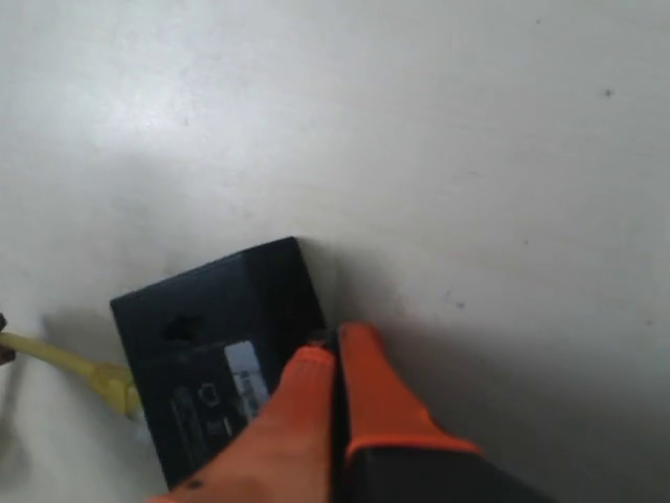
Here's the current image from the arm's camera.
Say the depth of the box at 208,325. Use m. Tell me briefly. The camera is separated from the box at 208,325 by 0.120 m.
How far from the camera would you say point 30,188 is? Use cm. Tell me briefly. The camera sees point 30,188 at a depth of 20.7 cm.
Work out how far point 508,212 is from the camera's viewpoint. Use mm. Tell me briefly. Point 508,212 lies at roughly 123 mm from the camera.
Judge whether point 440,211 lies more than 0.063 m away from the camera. yes
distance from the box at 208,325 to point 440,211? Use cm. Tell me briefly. The distance from the box at 208,325 to point 440,211 is 6.3 cm.
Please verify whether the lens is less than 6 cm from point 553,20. no
